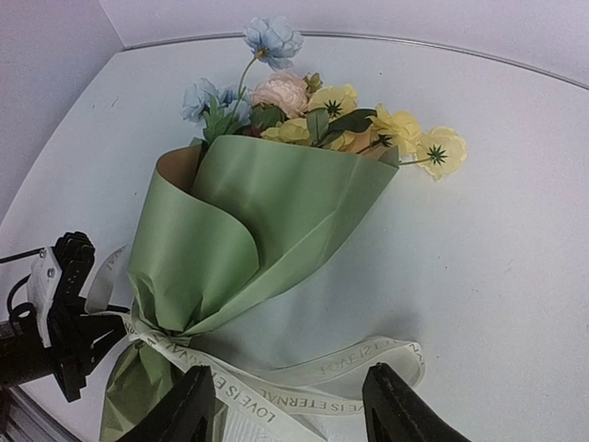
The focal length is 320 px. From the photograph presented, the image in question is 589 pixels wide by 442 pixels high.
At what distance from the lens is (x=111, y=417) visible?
22.0 cm

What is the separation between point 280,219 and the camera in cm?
24.1

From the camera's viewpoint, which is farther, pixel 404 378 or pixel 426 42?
pixel 426 42

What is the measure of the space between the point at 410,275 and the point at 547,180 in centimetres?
24.0

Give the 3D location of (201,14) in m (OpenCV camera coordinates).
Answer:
(-0.186, -0.444, 0.564)

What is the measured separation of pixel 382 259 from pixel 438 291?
0.219 ft

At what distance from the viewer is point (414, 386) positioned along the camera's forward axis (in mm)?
248

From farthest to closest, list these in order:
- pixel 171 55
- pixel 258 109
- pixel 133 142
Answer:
pixel 171 55 > pixel 133 142 > pixel 258 109

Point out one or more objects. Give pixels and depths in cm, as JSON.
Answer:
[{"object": "paper", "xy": [276, 212], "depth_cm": 24.3}, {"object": "flowers", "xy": [313, 101], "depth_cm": 35.7}]

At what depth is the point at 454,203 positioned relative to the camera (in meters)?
0.324

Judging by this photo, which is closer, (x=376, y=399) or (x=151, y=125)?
(x=376, y=399)

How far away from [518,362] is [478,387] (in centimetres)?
5.1

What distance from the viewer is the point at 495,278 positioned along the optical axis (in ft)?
0.912

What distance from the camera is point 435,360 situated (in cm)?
25.6

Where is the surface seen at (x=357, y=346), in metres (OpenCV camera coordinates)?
(0.065, 0.117, 0.276)

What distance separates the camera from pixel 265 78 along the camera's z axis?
0.470 meters

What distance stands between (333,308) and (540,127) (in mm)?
402

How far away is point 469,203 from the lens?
0.321 metres
